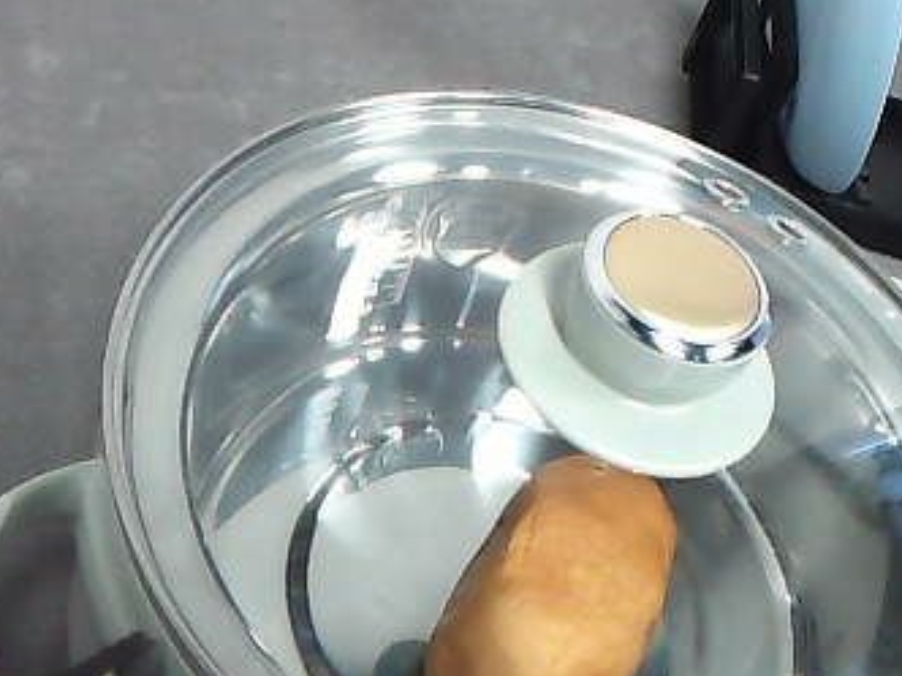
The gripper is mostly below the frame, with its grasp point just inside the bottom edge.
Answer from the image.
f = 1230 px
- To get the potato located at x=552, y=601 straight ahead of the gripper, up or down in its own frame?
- down
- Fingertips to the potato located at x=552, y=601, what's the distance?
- ~20.5 cm
